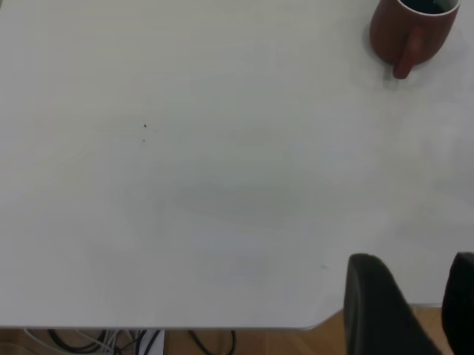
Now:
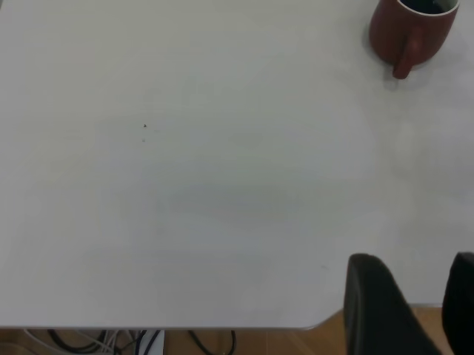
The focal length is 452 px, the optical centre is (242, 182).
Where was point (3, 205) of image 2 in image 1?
[2, 204]
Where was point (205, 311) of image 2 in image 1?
[205, 311]
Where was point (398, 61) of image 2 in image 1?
[399, 61]
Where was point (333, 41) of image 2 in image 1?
[333, 40]
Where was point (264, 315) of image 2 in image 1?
[264, 315]
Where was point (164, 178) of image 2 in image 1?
[164, 178]
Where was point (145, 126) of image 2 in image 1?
[145, 125]
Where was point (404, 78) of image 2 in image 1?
[405, 78]
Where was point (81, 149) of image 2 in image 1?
[80, 149]
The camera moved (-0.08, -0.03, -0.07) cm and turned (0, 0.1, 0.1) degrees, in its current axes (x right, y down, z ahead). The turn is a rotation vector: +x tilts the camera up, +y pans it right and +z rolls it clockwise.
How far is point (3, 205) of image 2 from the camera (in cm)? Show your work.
Same point in image 1: (2, 204)
Lens distortion: small
Corrected for the turn = (2, 204) rotated by (0, -0.1, -0.1) degrees = (1, 204)
Disparity in x = 1 - 3 = -2 px, too small to triangulate
Depth by eye: about 48.7 cm
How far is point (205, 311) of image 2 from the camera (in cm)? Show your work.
Same point in image 1: (205, 311)
Lens distortion: small
Corrected for the turn = (205, 311) rotated by (0, -0.1, -0.1) degrees = (204, 311)
Disparity in x = 204 - 205 = -1 px, too small to triangulate
Depth by eye: about 44.5 cm
